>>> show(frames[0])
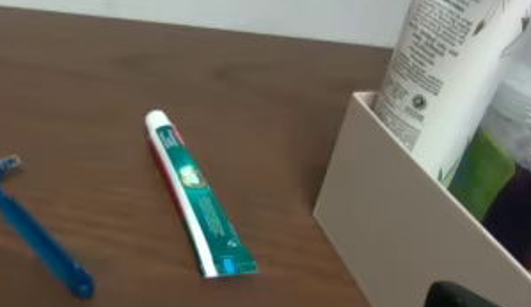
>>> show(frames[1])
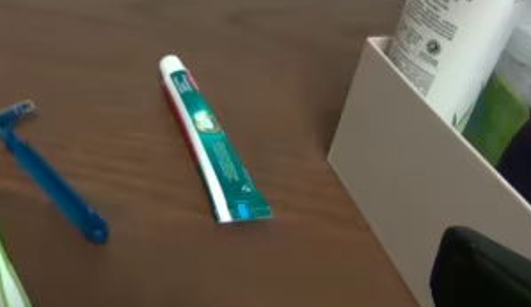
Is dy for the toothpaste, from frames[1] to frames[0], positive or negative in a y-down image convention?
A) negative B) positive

B

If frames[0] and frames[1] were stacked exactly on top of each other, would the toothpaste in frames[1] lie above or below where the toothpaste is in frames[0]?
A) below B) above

B

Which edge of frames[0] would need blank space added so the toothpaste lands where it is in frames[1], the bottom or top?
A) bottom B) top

A

